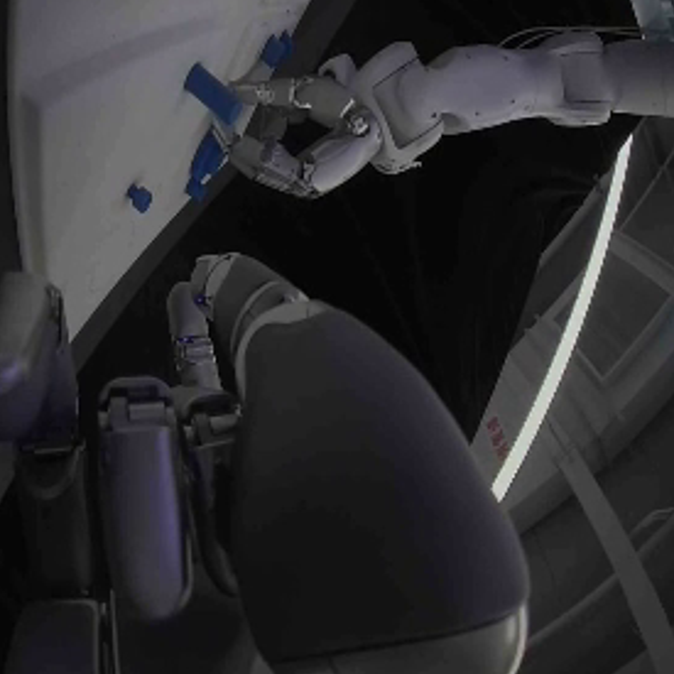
1. Is it the case that the spot at (x=138, y=28) is closer to the camera than the spot at (x=109, y=214)?
Yes.
2. Which object, the spot at (x=79, y=74) or the spot at (x=248, y=69), has more distance to the camera? Answer in a sentence.
In this photo, of the spot at (x=79, y=74) and the spot at (x=248, y=69), the more distant one is the spot at (x=248, y=69).
3. Tell me the distance from the camera to the spot at (x=459, y=324). Answer in a sentence.
From where the picture was taken, the spot at (x=459, y=324) is about 1.225 m away.
4. Depth to the spot at (x=160, y=207), please. Answer in a sentence.
The camera depth at the spot at (x=160, y=207) is 0.277 m.
5. what depth is the spot at (x=496, y=246) at
Answer in a sentence.
The spot at (x=496, y=246) sits 1.211 m from the camera.
